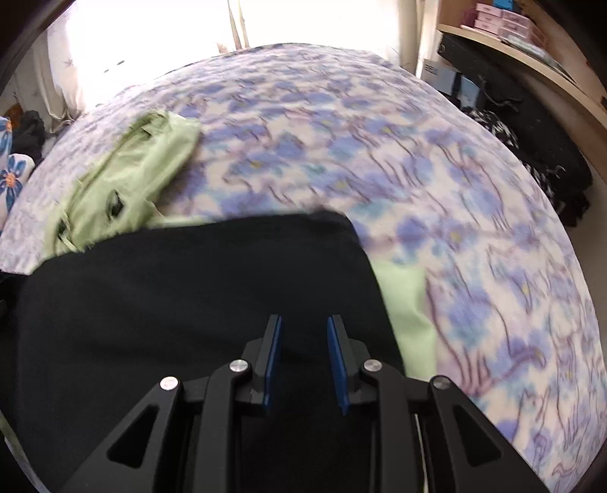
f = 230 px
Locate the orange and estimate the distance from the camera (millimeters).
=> not in this picture
